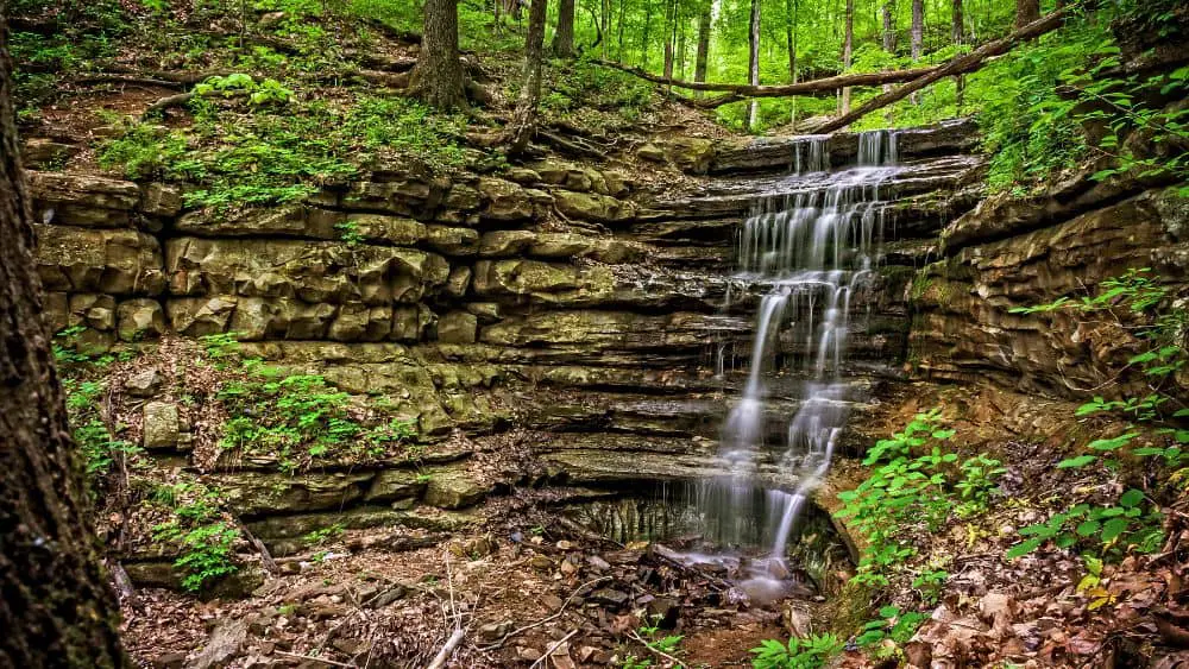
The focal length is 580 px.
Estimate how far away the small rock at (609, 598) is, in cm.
617.2
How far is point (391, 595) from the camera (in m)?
5.54
